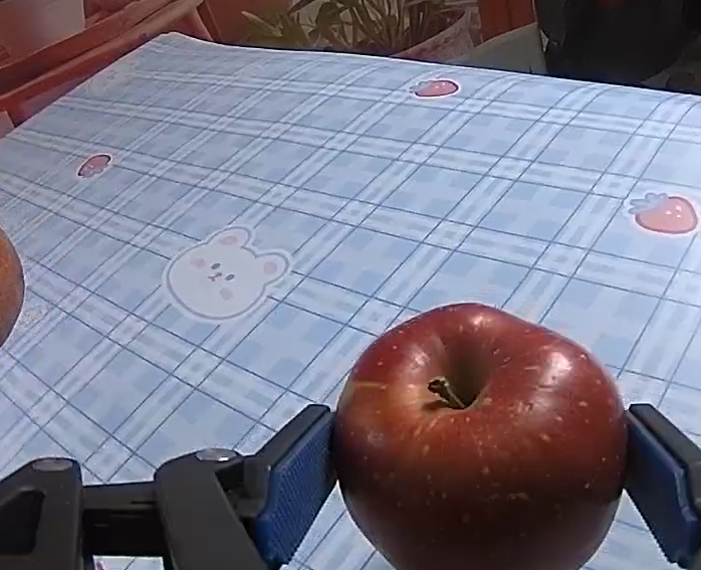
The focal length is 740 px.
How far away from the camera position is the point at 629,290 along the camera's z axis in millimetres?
260

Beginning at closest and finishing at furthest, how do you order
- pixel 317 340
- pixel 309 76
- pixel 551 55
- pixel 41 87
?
pixel 317 340, pixel 309 76, pixel 41 87, pixel 551 55

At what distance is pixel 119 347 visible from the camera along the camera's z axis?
0.325 metres

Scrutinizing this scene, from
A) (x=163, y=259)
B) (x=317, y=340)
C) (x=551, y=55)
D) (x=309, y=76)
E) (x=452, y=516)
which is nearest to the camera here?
(x=452, y=516)

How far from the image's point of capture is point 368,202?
0.356 meters

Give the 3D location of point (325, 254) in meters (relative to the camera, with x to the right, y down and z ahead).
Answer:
(-0.011, -0.013, 0.332)

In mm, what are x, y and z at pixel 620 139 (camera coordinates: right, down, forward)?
(128, -69, 338)

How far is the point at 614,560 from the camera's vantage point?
0.185 m

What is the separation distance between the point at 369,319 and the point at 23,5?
2.803 ft

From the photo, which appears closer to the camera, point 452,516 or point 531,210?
point 452,516

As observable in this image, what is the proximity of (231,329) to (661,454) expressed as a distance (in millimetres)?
229

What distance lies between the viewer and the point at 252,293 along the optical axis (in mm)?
327

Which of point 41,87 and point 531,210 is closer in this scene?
point 531,210

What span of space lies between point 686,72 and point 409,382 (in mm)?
1128

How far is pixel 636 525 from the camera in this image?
190mm

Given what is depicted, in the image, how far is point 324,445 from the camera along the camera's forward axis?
12.6 centimetres

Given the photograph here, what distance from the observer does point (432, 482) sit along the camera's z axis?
114 mm

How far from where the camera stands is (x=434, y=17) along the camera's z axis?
45.07 inches

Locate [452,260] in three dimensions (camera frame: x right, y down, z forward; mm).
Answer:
(41, -10, 302)

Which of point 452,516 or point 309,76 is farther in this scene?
point 309,76

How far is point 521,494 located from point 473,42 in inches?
46.49

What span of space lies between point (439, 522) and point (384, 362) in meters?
0.031

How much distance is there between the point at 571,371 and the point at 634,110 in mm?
278
